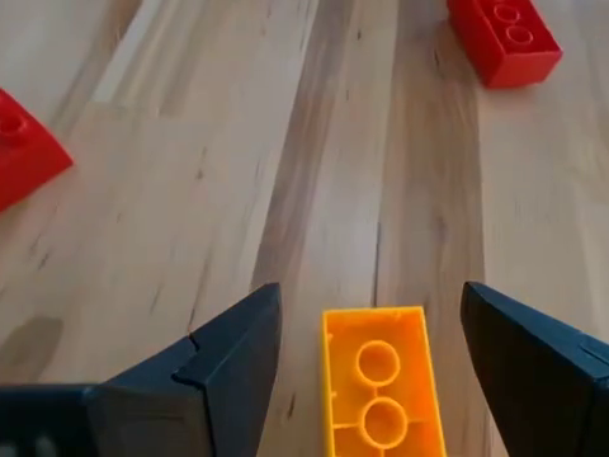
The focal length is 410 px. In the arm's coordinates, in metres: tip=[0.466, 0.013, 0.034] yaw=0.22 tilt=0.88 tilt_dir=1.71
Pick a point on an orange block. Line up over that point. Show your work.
Orange block: at (382, 411)
Going straight down, the gripper lands at: (365, 321)
Error right in the picture ≈ 0.004 m
Error up in the picture ≈ -0.025 m
Picture right, in the arm's axes = (cos(yaw), sin(yaw)) = (cos(0.22), sin(0.22)) = (0.976, 0.218)
Picture up, in the arm's axes = (-sin(yaw), cos(yaw)) = (-0.218, 0.976)
Move = error right * picture right + error up * picture up = 0.004 * (0.976, 0.218) + (-0.025) * (-0.218, 0.976) = (0.009, -0.024) m
New position = tip + move = (0.466, 0.013) + (0.009, -0.024) = (0.475, -0.011) m
Length of the move = sqrt(0.009^2 + (-0.024)^2) = 0.026 m
Lined up before the move (within 0.02 m)? 0.026 >= 0.02, so no
